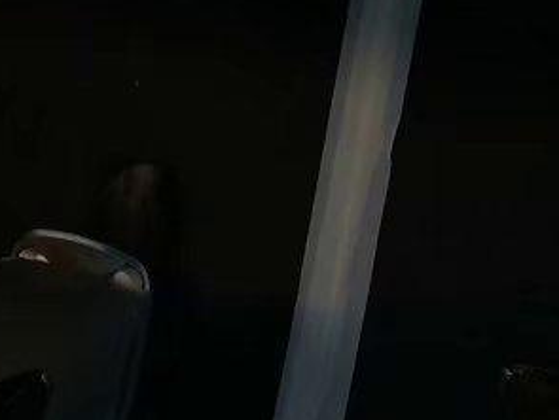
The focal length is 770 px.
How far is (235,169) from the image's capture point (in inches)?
25.52

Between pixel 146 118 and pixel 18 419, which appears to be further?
pixel 146 118

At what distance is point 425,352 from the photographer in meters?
0.690

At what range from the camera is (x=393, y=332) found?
684 millimetres

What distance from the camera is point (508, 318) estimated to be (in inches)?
27.35

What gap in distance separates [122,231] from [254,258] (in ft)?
0.378

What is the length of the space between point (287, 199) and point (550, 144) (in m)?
0.229

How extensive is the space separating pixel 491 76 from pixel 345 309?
0.753ft

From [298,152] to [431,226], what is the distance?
0.434 ft

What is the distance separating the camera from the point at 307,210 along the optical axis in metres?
0.660

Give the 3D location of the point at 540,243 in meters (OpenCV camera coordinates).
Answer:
(0.226, 0.030, 0.689)

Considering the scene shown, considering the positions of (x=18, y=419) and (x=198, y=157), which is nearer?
(x=18, y=419)

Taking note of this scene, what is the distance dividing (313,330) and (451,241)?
14.2 cm

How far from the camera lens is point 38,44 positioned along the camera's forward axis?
0.619 meters

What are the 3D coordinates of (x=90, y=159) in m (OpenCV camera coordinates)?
(-0.157, -0.041, 0.632)

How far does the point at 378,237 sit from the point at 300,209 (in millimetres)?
72

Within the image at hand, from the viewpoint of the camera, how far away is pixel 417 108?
2.173 ft

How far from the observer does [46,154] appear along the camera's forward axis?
62.8cm

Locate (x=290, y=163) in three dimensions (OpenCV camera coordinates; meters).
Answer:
(0.009, -0.038, 0.654)

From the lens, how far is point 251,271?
2.167ft

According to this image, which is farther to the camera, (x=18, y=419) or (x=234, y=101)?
(x=234, y=101)
